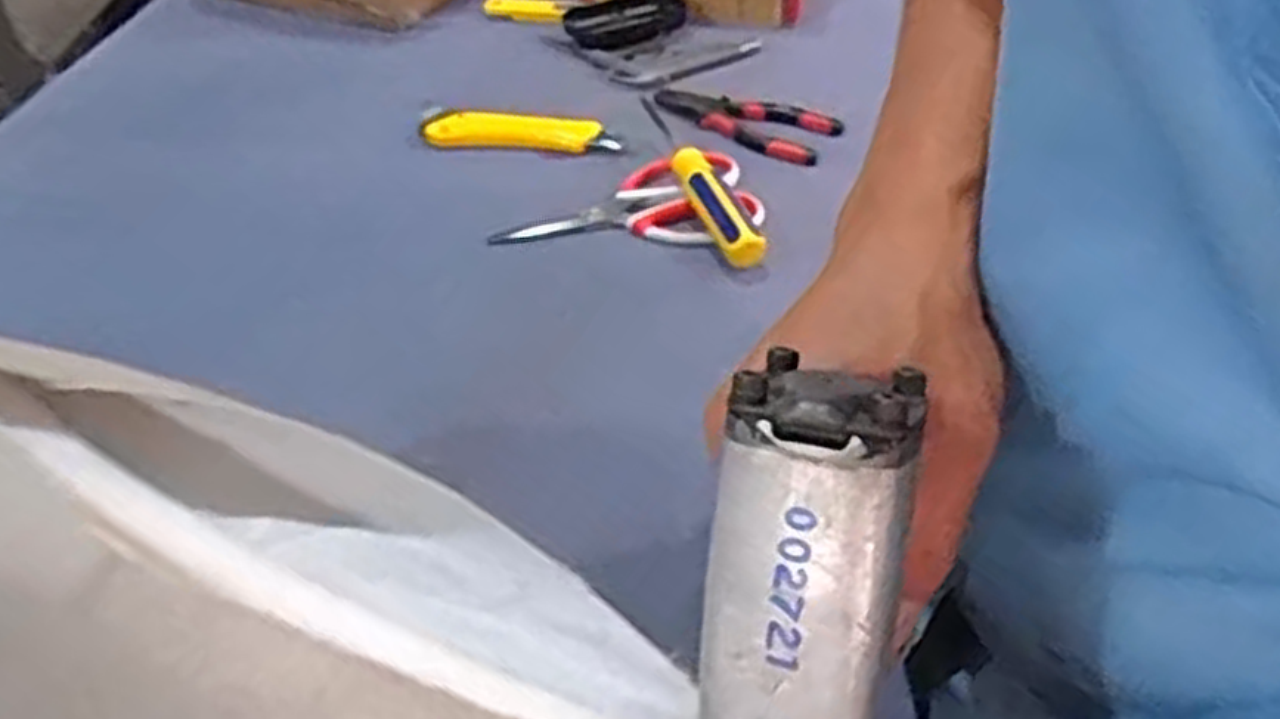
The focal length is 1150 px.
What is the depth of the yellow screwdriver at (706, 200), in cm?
82.3
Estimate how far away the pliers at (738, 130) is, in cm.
91.9
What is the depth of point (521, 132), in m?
0.89
